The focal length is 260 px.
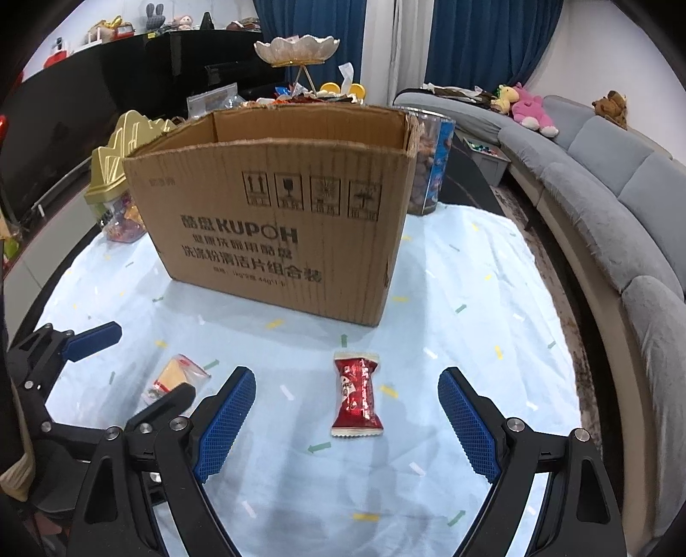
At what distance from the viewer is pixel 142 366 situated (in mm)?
184

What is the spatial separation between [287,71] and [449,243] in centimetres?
265.2

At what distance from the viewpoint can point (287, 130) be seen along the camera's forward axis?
0.240 metres

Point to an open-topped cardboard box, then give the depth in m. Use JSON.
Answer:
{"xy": [275, 232], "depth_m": 0.166}

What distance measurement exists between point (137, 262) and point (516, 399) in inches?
17.99

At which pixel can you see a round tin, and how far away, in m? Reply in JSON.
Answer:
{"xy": [431, 172], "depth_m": 0.302}

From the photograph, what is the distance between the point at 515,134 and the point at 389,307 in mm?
1602

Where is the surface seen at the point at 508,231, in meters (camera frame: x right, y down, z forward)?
(0.241, -0.095, 0.334)

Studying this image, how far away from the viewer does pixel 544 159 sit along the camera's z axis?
845mm

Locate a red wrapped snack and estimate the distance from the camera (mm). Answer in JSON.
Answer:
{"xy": [356, 394], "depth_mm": 170}

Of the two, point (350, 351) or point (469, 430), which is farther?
point (350, 351)

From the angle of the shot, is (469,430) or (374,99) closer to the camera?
(469,430)

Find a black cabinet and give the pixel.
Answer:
(107, 107)

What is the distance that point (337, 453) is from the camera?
15.7 centimetres

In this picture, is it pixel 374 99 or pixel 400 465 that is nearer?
pixel 400 465

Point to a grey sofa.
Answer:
(600,193)

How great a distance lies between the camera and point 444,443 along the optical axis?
16.0 cm

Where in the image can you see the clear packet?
[176, 377]

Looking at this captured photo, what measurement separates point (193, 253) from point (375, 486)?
23.5 cm

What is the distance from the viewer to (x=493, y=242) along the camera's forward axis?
1.027 feet

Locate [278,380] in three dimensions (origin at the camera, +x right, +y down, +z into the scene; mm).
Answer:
(-53, 66, 191)

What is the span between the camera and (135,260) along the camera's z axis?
0.904 feet

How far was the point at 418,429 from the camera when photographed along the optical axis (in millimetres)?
168
